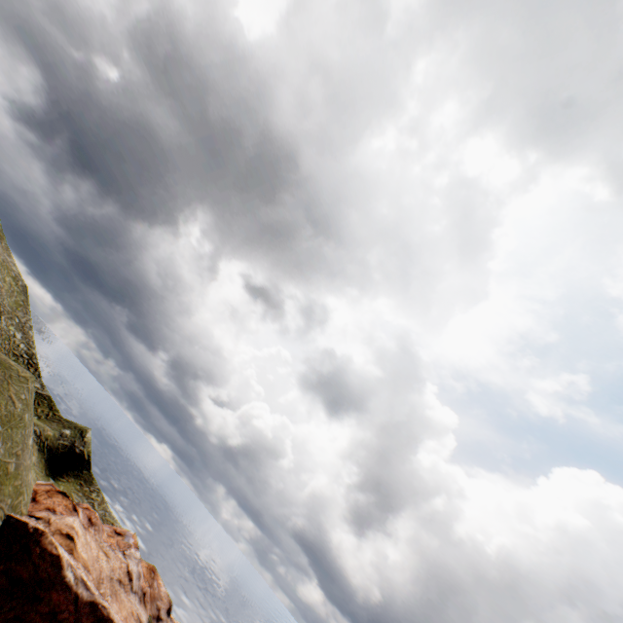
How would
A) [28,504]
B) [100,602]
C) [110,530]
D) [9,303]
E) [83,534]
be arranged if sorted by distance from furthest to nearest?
1. [9,303]
2. [110,530]
3. [83,534]
4. [28,504]
5. [100,602]

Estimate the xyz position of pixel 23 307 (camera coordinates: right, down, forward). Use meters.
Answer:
(-45.34, -0.69, 49.09)

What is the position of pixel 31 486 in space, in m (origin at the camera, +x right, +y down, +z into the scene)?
(-21.73, 13.57, 24.19)

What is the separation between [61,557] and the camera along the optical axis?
19766 millimetres

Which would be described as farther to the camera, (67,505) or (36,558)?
(67,505)

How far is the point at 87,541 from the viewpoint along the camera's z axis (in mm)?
24328

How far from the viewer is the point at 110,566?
1019 inches

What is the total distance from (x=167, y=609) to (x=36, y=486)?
21174 millimetres

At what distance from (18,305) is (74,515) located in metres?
39.4

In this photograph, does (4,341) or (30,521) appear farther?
(4,341)

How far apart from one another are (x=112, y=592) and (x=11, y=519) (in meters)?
11.1

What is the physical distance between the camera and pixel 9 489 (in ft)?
65.8

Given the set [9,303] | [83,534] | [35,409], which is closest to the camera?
[83,534]

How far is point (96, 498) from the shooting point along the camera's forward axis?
35844 millimetres

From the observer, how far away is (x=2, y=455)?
65.0 ft

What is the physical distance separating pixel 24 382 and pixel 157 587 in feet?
88.0

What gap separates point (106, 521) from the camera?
34312 mm

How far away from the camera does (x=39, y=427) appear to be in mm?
34031

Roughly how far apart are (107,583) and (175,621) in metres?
17.2

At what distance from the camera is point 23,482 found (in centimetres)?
2173

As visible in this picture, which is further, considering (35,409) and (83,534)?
(35,409)

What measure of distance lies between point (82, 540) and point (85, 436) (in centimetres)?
2011

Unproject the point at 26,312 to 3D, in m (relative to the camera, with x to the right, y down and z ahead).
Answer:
(-44.87, 0.23, 49.09)
